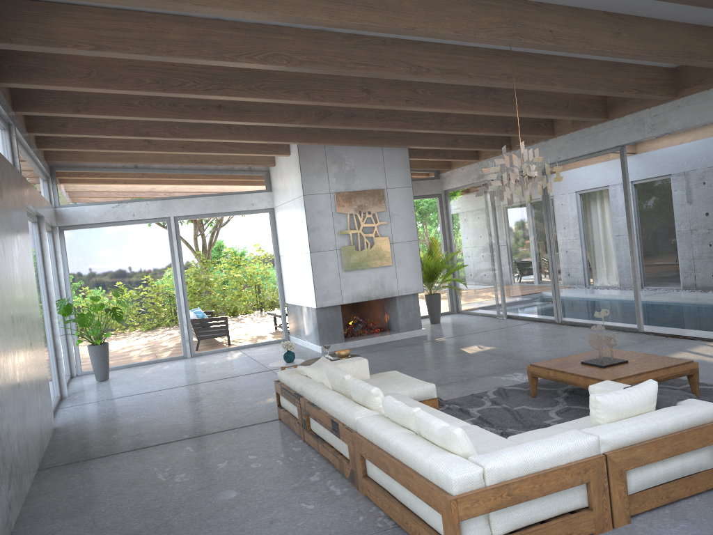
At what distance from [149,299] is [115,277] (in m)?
0.71

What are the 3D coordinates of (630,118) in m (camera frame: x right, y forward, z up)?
(3.80, 8.56, 2.07)

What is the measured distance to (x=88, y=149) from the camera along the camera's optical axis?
9605mm

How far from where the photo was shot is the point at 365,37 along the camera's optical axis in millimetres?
6313

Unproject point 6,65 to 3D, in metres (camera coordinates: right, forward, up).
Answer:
(-3.51, 6.19, 2.03)

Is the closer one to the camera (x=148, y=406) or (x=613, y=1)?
(x=613, y=1)

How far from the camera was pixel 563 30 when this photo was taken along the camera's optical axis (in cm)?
576

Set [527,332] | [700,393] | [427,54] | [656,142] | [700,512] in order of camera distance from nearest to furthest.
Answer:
[700,512] < [700,393] < [427,54] < [527,332] < [656,142]

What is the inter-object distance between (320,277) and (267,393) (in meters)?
3.01

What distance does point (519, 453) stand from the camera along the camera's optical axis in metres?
3.29

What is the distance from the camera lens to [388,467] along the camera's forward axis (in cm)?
378

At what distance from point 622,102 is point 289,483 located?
703cm

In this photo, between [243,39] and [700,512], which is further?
[243,39]

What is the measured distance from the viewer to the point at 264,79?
713 cm

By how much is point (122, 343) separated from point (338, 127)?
19.1ft

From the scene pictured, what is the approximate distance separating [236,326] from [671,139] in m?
9.89

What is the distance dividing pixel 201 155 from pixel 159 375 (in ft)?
13.1

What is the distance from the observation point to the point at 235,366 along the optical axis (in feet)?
33.3

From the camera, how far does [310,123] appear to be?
8537mm

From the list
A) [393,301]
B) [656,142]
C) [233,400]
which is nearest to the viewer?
[233,400]

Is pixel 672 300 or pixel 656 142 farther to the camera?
pixel 656 142

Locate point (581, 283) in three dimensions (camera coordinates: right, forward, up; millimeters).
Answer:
(3676, 10107, -268)

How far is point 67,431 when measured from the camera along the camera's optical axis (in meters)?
7.05
